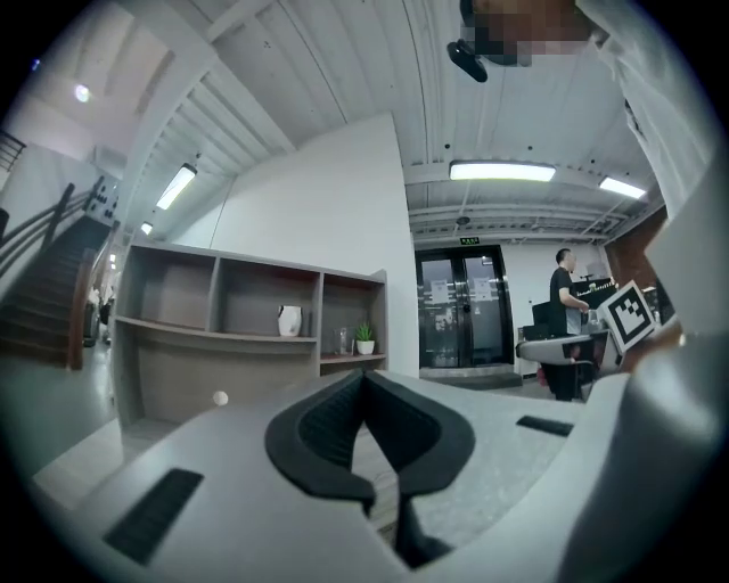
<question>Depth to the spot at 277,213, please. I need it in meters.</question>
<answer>Around 1.166 meters.</answer>
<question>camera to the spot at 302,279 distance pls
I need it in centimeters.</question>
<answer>59.8 centimeters or so.</answer>
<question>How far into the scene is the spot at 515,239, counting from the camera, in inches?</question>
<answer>Roughly 112.3 inches.</answer>
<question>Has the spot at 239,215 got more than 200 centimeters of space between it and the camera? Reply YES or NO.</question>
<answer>NO</answer>
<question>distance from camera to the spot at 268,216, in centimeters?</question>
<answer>Its depth is about 119.5 centimeters.</answer>
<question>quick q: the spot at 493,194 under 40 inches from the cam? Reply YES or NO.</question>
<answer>NO</answer>
